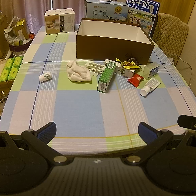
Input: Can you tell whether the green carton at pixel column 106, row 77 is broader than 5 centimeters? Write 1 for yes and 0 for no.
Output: 0
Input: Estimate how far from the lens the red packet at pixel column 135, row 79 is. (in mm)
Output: Approximately 478 millimeters.
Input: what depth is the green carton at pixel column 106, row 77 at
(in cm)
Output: Approximately 40.9 centimeters.
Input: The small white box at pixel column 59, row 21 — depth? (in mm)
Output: Approximately 639 millimeters.
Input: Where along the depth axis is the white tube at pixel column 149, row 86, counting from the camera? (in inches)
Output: Approximately 18.1 inches.
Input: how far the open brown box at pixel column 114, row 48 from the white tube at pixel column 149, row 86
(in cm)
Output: Approximately 21.5 centimeters.
